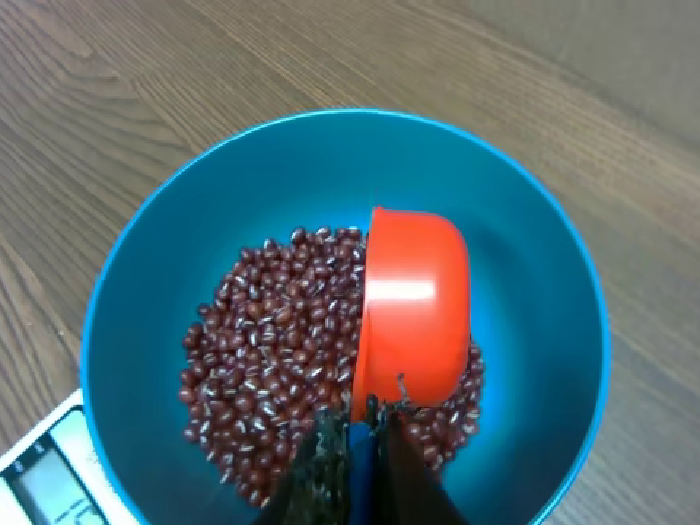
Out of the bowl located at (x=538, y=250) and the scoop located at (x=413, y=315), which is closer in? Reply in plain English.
the scoop
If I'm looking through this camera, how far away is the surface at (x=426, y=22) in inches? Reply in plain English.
It's roughly 15.1 in from the lens.
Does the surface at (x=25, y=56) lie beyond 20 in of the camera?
Nope.
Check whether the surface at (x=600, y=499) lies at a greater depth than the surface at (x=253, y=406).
Yep.
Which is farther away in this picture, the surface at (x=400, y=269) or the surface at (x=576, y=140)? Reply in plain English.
The surface at (x=576, y=140) is the more distant one.
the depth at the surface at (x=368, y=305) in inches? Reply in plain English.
Maybe 4.8 in.
